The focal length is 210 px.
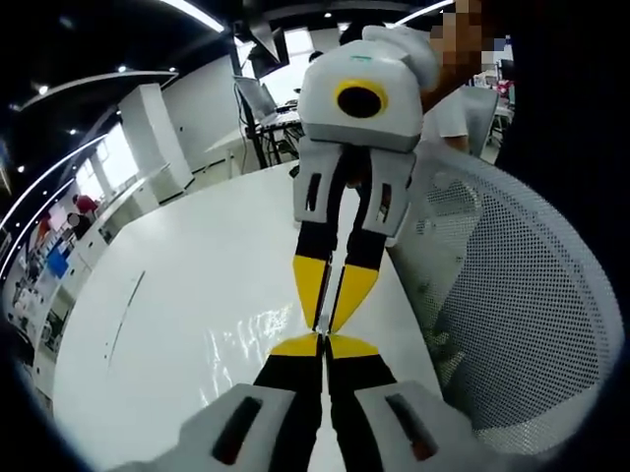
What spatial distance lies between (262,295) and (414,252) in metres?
0.233

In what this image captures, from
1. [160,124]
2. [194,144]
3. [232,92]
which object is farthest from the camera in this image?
[194,144]

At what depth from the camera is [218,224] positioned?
49.7 cm

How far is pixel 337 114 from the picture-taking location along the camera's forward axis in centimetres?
10.6

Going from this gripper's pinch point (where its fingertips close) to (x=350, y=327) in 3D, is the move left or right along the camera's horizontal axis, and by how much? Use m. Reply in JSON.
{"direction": "right", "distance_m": 0.039}

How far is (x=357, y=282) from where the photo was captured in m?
0.131

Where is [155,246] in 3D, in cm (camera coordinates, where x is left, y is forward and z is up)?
(52.4, 50.7, -3.1)

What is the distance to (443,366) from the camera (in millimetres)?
185

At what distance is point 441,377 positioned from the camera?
0.583 ft

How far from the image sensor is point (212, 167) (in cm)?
426.2

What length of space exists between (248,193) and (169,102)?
16.473 feet

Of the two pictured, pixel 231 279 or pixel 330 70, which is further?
pixel 231 279

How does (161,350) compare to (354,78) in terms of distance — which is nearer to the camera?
(354,78)

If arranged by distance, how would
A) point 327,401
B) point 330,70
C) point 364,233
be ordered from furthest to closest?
1. point 327,401
2. point 364,233
3. point 330,70

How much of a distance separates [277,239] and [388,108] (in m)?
0.333

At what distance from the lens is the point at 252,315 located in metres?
0.273

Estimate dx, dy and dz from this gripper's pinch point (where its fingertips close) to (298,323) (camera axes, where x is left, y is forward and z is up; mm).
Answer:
(25, 128, -61)

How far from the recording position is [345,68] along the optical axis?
78mm

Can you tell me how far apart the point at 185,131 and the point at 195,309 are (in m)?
5.067

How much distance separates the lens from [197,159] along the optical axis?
13.364 feet

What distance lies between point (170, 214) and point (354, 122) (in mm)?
833

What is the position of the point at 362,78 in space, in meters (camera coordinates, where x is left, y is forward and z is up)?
(-0.021, 0.080, 0.078)

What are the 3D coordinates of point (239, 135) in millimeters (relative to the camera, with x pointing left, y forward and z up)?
(920, 2048, 1155)

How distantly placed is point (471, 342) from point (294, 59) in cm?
491.4

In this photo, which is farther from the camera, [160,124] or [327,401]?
[160,124]

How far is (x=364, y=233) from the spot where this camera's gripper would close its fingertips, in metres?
0.062

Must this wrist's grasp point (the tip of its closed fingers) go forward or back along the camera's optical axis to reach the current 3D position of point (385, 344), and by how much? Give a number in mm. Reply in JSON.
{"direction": "forward", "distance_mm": 81}
